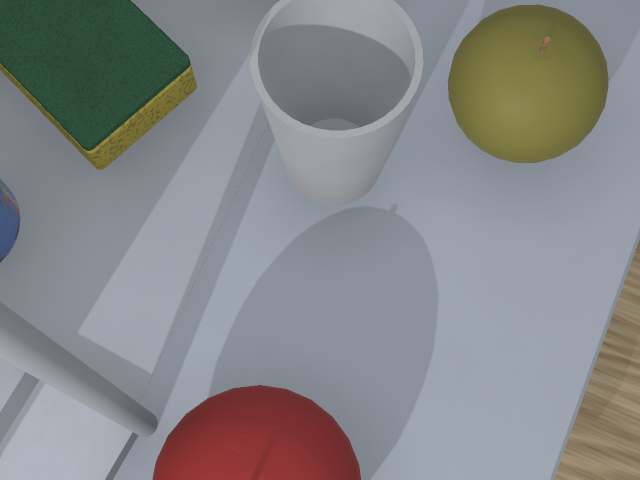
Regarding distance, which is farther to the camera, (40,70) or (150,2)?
(150,2)

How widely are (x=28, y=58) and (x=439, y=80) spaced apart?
19.4cm

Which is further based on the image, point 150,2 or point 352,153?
point 150,2

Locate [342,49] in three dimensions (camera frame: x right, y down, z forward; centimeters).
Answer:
(1.0, -8.1, 42.2)

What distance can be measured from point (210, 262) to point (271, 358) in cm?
5.3

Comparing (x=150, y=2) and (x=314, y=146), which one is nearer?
(x=314, y=146)

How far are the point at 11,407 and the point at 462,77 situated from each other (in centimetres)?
24.7

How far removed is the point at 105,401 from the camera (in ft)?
1.12

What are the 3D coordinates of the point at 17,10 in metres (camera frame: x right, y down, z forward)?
(-0.141, -0.107, 0.464)

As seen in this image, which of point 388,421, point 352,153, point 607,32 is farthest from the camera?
point 607,32

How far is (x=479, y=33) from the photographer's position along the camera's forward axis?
1.427 feet

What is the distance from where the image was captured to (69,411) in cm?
42.8

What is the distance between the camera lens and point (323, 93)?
0.46 metres

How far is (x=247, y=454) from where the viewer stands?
36.3 cm

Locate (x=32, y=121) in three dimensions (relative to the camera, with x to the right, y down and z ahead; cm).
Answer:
(-13.9, -5.7, 48.2)

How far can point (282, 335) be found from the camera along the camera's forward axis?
45.2 centimetres

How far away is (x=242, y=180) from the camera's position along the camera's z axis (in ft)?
1.55

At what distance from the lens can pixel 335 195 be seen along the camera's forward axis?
1.478 ft

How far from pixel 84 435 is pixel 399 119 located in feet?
0.62

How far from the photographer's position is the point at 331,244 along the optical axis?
0.46 m

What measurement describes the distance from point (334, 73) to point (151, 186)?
0.340 feet

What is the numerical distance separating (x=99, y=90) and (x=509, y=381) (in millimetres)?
226

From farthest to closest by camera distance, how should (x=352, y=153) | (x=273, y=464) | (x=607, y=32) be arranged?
(x=607, y=32) > (x=352, y=153) > (x=273, y=464)
